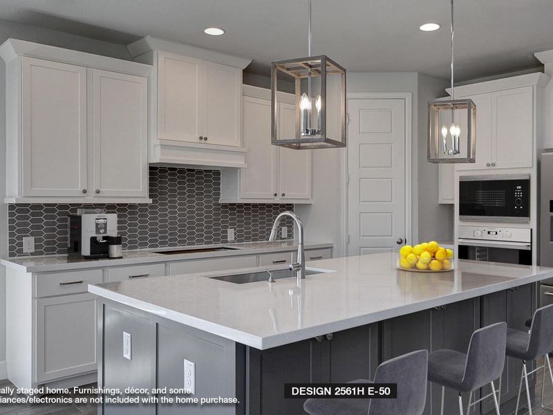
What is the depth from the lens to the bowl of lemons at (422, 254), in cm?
303.5
